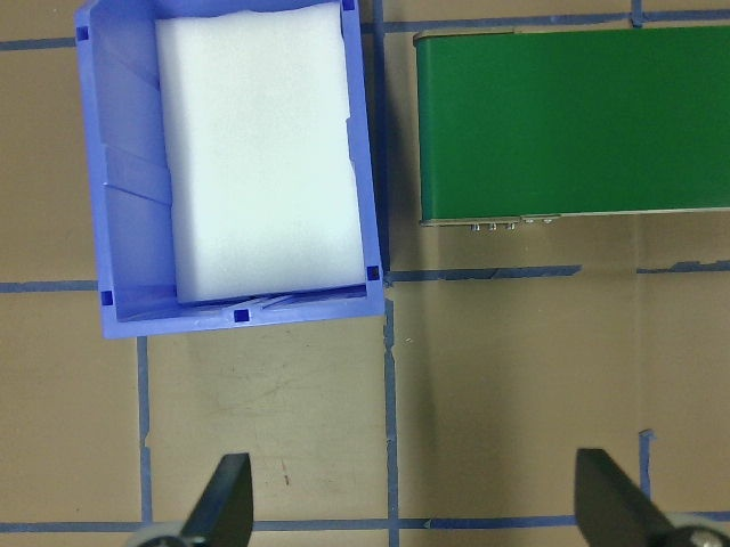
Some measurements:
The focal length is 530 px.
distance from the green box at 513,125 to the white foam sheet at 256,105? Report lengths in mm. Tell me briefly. Around 226 mm, point to point.
